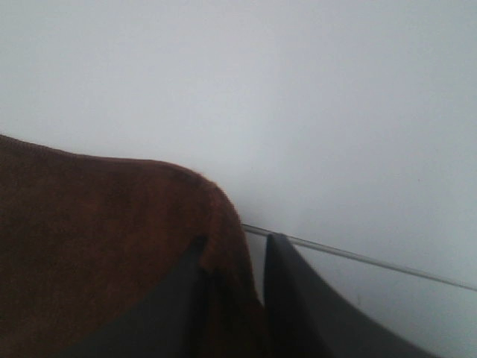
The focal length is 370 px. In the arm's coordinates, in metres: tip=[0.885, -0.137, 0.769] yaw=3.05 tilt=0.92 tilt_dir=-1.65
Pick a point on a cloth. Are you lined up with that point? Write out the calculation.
Cloth: pixel (97, 246)
Spot straight below the gripper: (238, 304)
Offset right in the picture ~ -0.074 m
Offset up in the picture ~ 0.031 m
Picture right, in the arm's axes = (cos(yaw), sin(yaw)) = (cos(3.05), sin(3.05)) = (-0.996, 0.091)
Picture up, in the arm's axes = (-sin(yaw), cos(yaw)) = (-0.091, -0.996)
Move = offset right * picture right + offset up * picture up = -0.074 * (-0.996, 0.091) + 0.031 * (-0.091, -0.996) = (0.071, -0.038) m
Target = tip + move = (0.885, -0.137) + (0.071, -0.038) = (0.956, -0.175) m
Distance to move = sqrt(0.071**2 + (-0.038)**2) = 0.081 m
Lined up (within 0.02 m)? 0.081 >= 0.02, so no
